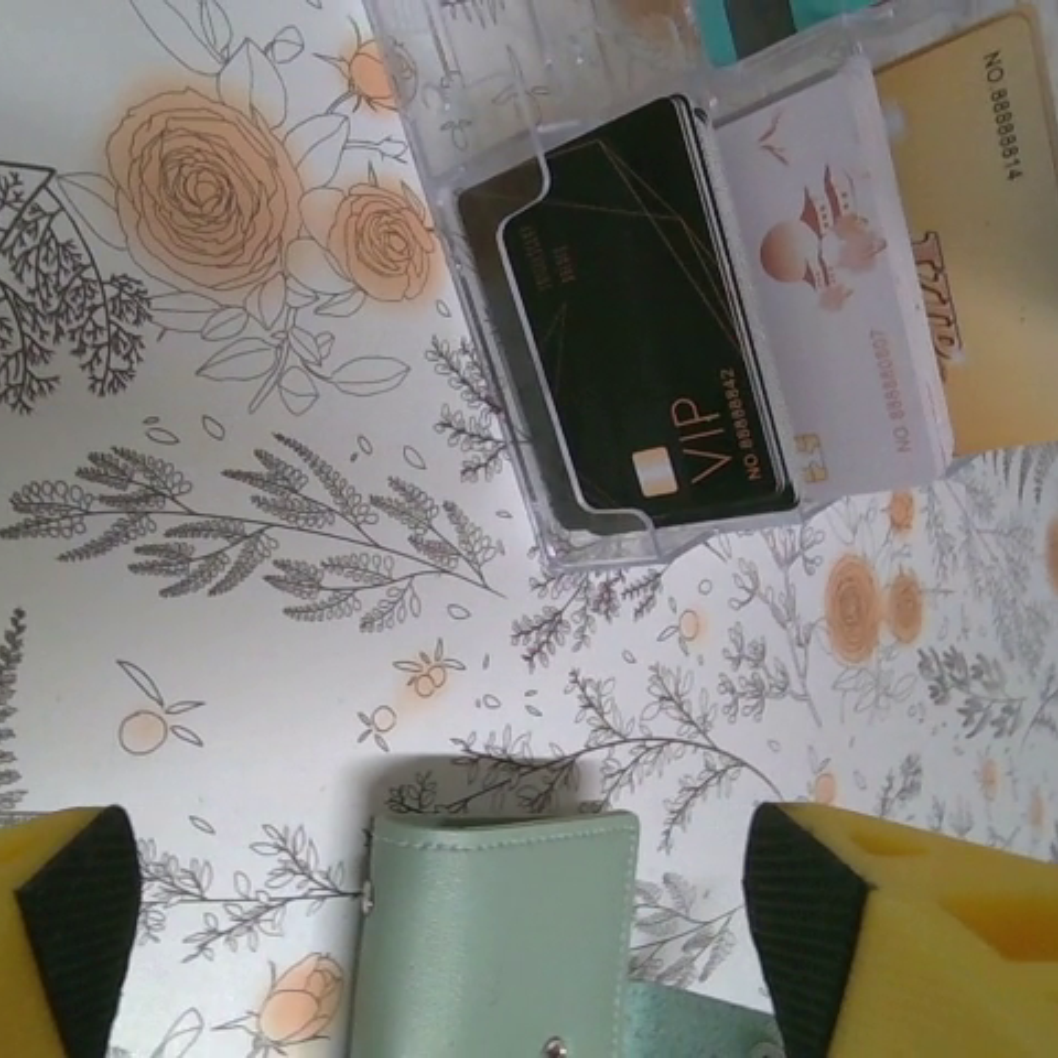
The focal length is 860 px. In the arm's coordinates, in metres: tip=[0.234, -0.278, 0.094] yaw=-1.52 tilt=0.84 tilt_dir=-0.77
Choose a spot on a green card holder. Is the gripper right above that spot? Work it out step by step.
Green card holder: pixel (494, 935)
Where the gripper would land: (162, 750)
Gap right in the image ≈ 0.063 m
Gap up in the image ≈ -0.043 m
Image right, in the arm's axes = (cos(yaw), sin(yaw)) = (cos(-1.52), sin(-1.52)) = (0.051, -0.999)
Image up, in the arm's axes = (-sin(yaw), cos(yaw)) = (0.999, 0.051)
Move = gap right · image right + gap up · image up = 0.063 · (0.051, -0.999) + (-0.043) · (0.999, 0.051) = (-0.040, -0.065) m
New position = tip + move = (0.234, -0.278) + (-0.040, -0.065) = (0.194, -0.343) m
Distance to move = √((-0.040)² + (-0.065)²) = 0.076 m
Lined up (within 0.02 m)? 0.076 ≥ 0.02, so no
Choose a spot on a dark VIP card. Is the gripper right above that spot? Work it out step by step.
Dark VIP card: pixel (622, 276)
Where the gripper would land: (162, 750)
Gap right in the image ≈ 0.085 m
Gap up in the image ≈ 0.095 m
Image right, in the arm's axes = (cos(yaw), sin(yaw)) = (cos(-1.52), sin(-1.52)) = (0.051, -0.999)
Image up, in the arm's axes = (-sin(yaw), cos(yaw)) = (0.999, 0.051)
Move = gap right · image right + gap up · image up = 0.085 · (0.051, -0.999) + 0.095 · (0.999, 0.051) = (0.099, -0.080) m
New position = tip + move = (0.234, -0.278) + (0.099, -0.080) = (0.333, -0.358) m
Distance to move = √(0.099² + (-0.080)²) = 0.127 m
Lined up (within 0.02 m)? 0.127 ≥ 0.02, so no
